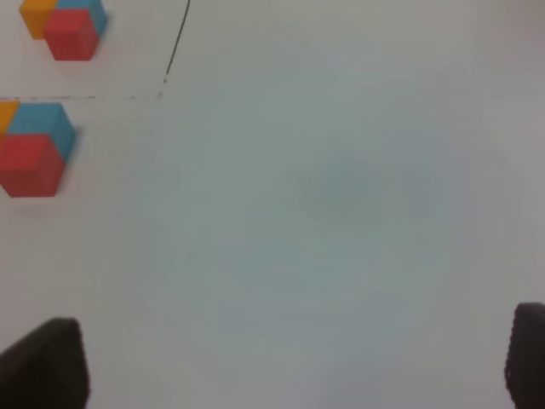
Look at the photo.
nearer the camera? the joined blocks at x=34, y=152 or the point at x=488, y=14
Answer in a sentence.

In the depth comparison of the joined blocks at x=34, y=152 and the point at x=488, y=14, the closer one is the joined blocks at x=34, y=152.

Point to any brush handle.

I can't tell, because I don't see any brush handle.

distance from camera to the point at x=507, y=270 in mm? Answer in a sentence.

In camera coordinates, the point at x=507, y=270 has a depth of 396mm.

